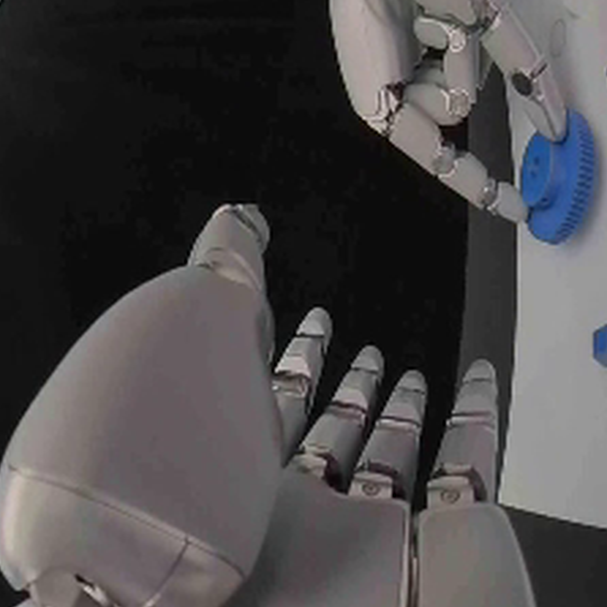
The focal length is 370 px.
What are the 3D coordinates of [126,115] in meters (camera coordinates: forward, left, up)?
(0.757, 0.405, 0.352)

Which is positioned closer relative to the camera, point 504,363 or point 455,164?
point 455,164

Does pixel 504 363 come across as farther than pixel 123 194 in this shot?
No

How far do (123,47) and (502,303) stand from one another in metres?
0.99

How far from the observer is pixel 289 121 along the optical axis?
2.405 ft

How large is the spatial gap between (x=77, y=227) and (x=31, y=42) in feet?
2.25

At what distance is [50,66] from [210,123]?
58.7 centimetres

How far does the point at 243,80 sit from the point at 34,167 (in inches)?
21.89

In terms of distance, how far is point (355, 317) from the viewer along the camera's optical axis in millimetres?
628

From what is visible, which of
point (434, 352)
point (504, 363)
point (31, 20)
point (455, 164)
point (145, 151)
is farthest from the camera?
point (31, 20)

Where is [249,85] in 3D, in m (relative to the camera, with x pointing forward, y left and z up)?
(0.762, 0.109, 0.384)

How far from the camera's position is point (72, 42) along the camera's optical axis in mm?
841

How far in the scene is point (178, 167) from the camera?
71.7cm

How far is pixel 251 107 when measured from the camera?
2.449 ft

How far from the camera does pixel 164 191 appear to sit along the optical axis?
70.3cm

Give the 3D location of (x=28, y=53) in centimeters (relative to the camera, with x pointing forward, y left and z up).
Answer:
(84.7, 84.8, 63.4)

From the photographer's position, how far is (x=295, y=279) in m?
0.65

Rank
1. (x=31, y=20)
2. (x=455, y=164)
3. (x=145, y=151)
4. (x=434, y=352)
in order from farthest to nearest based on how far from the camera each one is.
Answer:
1. (x=31, y=20)
2. (x=145, y=151)
3. (x=434, y=352)
4. (x=455, y=164)

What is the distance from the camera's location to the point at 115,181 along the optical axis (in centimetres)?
71.6

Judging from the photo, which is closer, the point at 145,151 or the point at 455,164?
the point at 455,164

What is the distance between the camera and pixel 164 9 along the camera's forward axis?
33.29 inches

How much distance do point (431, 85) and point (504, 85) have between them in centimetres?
16.6

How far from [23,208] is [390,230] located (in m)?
0.82
